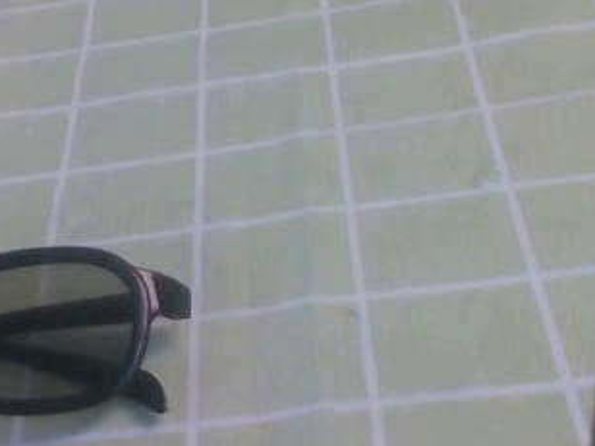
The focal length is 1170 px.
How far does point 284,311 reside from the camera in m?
0.333

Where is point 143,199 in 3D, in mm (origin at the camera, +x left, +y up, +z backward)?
(50, 8, -382)

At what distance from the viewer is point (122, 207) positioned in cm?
38.1

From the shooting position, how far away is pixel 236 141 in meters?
0.402

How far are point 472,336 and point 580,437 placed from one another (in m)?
0.043

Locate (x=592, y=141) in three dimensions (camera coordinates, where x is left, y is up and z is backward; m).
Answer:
(-0.092, 0.025, -0.374)

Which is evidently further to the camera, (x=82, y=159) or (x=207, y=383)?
(x=82, y=159)

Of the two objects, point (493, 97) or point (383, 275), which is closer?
point (383, 275)

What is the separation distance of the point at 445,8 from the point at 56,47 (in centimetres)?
15.4

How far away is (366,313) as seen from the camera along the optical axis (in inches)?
12.89

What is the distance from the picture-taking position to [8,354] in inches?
12.71

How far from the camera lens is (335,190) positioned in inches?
14.71

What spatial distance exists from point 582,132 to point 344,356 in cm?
11.9

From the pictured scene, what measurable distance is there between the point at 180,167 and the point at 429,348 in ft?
0.398

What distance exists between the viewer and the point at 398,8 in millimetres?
456

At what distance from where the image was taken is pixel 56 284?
32.7cm

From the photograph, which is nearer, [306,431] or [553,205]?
[306,431]

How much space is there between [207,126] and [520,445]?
0.176 meters

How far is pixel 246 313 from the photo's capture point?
334 millimetres

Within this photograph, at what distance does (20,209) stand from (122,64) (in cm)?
8.9

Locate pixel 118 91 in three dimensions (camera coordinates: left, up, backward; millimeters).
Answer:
(67, 49, -437)
